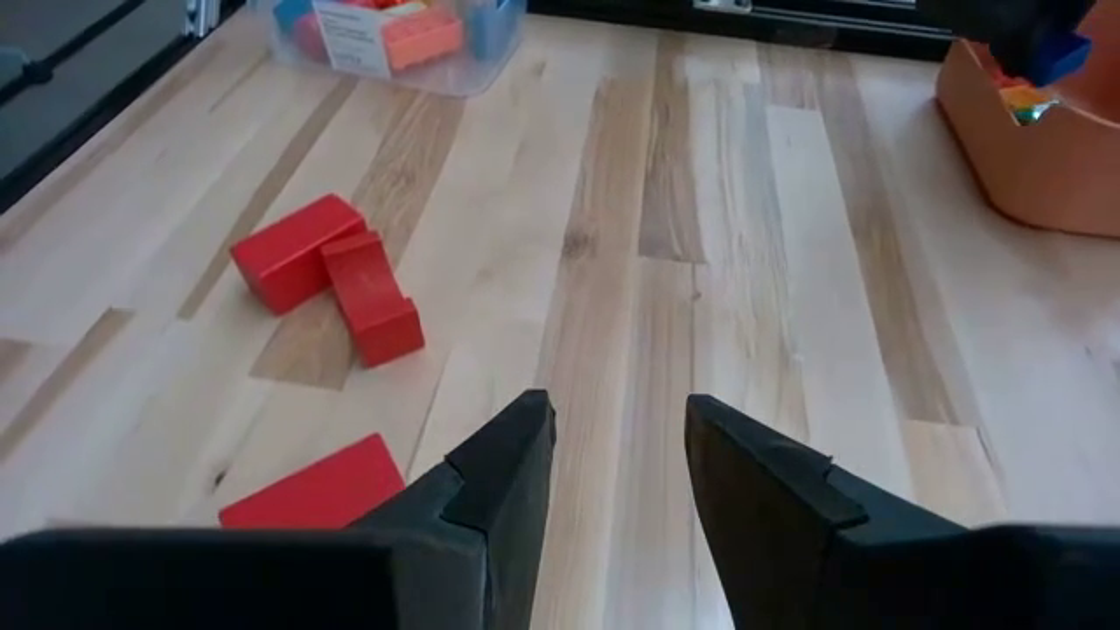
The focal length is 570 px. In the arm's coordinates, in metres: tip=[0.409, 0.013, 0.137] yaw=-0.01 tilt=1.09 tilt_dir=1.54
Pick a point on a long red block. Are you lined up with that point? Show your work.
Long red block: pixel (378, 312)
Spot straight below the gripper: (577, 616)
Error right in the picture: about -0.093 m
Error up in the picture: about 0.120 m
Picture right, in the arm's axes = (cos(yaw), sin(yaw)) = (cos(-0.01), sin(-0.01)) = (1.000, -0.010)
Picture up, in the arm's axes = (-sin(yaw), cos(yaw)) = (0.010, 1.000)
Move = error right * picture right + error up * picture up = -0.093 * (1.000, -0.010) + 0.120 * (0.010, 1.000) = (-0.092, 0.121) m
Goal = tip + move = (0.409, 0.013) + (-0.092, 0.121) = (0.317, 0.134) m
Distance to move = sqrt((-0.092)^2 + 0.121^2) = 0.152 m
Lined up (within 0.02 m)? 0.152 >= 0.02, so no
